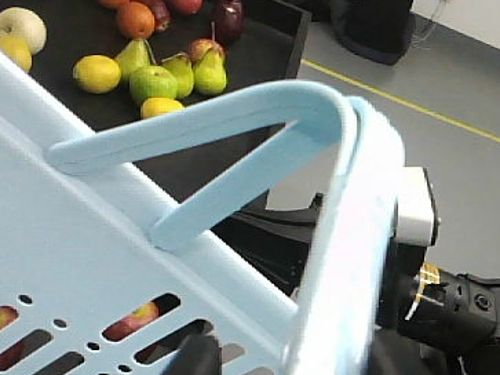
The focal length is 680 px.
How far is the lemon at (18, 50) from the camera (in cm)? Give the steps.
Actual size: about 6.6 cm
Opposite edges: (0, 35), (30, 61)
Size in the image = sqrt((30 - 0)^2 + (61 - 35)^2) = 40 px
Depth = focal length * actual size / size in the image = 680 * 6.6 / 40 = 112.2 cm
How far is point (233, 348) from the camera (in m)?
0.263
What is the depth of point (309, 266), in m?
0.124
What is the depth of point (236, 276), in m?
0.243
